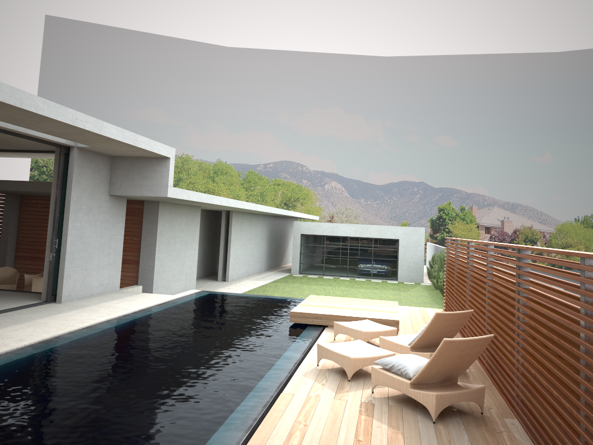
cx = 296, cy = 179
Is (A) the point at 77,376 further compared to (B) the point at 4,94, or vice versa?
(B) the point at 4,94

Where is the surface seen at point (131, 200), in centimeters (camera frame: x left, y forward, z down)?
(493, 1527, 63)

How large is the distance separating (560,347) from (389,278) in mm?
22566

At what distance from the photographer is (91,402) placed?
506 cm

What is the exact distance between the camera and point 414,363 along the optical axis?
5.49m

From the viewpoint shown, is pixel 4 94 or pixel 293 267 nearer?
pixel 4 94

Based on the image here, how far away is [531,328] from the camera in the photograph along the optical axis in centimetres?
486

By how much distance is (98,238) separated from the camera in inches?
465

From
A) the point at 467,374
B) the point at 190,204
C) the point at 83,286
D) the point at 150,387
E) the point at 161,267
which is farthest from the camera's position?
the point at 190,204

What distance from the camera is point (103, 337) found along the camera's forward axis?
7.80 m

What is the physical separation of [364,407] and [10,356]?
4543mm

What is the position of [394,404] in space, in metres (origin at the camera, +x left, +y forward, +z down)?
(-1.04, 5.41, 2.38)

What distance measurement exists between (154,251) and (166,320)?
18.6 ft

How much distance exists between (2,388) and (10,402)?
51 centimetres

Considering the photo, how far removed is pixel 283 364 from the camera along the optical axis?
268 inches

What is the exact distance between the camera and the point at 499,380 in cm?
613

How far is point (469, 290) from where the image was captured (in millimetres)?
8815

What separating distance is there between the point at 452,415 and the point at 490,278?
98.1 inches

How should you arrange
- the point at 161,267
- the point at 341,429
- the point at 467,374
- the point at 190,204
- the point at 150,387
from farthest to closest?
1. the point at 190,204
2. the point at 161,267
3. the point at 467,374
4. the point at 150,387
5. the point at 341,429

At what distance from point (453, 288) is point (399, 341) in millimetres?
3885

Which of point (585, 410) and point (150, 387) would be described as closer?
point (585, 410)

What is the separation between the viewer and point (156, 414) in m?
4.84

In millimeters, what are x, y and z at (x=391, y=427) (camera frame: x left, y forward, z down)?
(-890, 4782, 2314)
